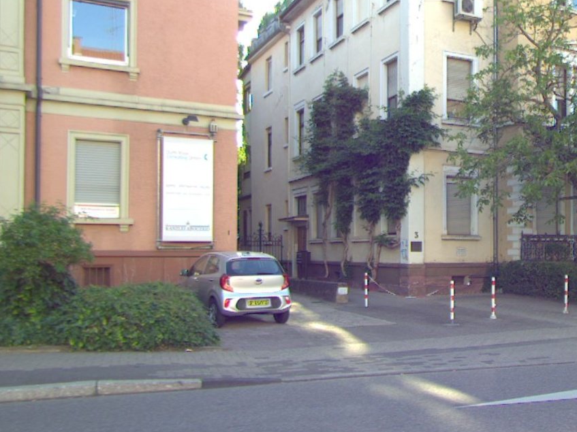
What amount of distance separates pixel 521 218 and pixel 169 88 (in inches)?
391

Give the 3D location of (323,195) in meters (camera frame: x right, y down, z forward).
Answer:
(1.48, -0.80, 27.04)

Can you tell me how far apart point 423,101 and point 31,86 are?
35.1 feet

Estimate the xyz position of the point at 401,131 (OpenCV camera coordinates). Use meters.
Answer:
(3.42, -2.46, 20.14)

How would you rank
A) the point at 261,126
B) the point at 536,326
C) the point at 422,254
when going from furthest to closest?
1. the point at 261,126
2. the point at 422,254
3. the point at 536,326

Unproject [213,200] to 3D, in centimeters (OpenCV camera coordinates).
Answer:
(-191, -39, 1868)

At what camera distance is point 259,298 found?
46.5 feet

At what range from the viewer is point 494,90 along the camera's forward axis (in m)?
17.7

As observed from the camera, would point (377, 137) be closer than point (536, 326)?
No

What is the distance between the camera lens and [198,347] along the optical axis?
11020 millimetres

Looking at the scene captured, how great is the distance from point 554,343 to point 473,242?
10.8 m

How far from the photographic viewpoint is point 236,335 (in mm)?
12420

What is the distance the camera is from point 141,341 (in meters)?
11.0

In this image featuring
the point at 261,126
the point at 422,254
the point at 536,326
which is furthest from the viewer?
the point at 261,126

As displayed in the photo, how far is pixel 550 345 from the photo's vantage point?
1064 centimetres

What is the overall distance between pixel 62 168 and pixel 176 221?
2.86 metres

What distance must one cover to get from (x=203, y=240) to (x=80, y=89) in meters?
4.58

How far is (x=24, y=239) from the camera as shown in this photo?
1132cm

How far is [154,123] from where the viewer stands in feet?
59.3

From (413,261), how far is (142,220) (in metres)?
7.96

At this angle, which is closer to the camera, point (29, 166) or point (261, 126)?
point (29, 166)

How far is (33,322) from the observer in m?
11.2

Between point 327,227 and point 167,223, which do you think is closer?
point 167,223
